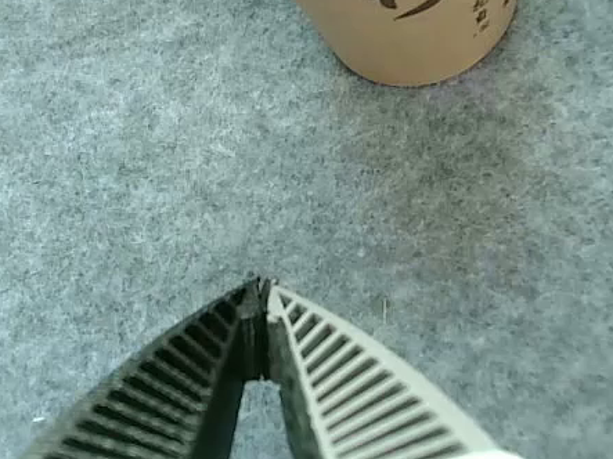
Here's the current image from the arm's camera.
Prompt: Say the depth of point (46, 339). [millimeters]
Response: I'd say 183mm.

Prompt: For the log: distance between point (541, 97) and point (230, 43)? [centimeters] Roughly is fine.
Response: Somewhere around 9cm.

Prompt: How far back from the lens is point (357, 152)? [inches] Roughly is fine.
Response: It's 7in away.

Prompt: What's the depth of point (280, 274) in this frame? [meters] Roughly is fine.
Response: Roughly 0.16m from the viewpoint.

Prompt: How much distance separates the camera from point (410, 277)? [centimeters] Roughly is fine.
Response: I'd say 15cm.

